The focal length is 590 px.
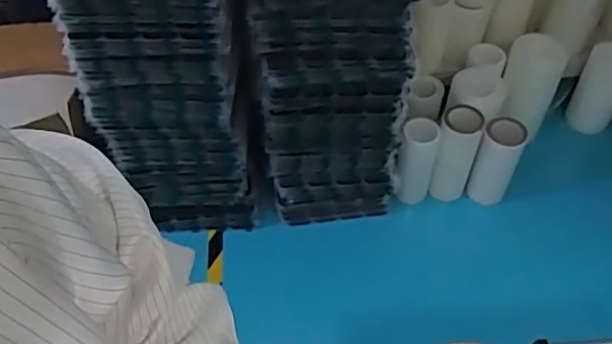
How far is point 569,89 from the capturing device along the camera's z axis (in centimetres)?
184.7

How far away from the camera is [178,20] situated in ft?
3.619

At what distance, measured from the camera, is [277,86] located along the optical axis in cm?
125.6

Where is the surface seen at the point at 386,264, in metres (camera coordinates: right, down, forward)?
(0.216, 0.248, 1.603)

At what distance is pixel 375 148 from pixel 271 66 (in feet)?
1.237

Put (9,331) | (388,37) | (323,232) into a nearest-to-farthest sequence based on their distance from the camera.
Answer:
(9,331), (388,37), (323,232)

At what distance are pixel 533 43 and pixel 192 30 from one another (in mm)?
1073

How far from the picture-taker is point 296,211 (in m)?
1.663

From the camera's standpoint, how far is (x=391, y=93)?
50.67 inches

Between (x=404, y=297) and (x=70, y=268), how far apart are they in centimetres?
141.4

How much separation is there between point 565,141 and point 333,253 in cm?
86.6

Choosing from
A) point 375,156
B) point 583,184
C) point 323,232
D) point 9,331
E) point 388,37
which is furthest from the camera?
point 583,184

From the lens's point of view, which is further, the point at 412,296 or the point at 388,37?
the point at 412,296

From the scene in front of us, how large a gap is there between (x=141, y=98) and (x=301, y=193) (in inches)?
20.23

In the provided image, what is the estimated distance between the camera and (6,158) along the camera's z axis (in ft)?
0.597

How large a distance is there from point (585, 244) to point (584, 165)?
264 millimetres

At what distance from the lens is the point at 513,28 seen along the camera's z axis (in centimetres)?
179.2

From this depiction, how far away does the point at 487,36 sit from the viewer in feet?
5.978

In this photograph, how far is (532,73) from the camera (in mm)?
1714

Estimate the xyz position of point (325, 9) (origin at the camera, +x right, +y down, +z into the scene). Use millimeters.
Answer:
(38, -306, 1115)

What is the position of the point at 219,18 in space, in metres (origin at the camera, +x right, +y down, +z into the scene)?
(-0.161, -0.288, 1.104)

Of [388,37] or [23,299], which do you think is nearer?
[23,299]

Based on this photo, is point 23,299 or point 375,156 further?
point 375,156
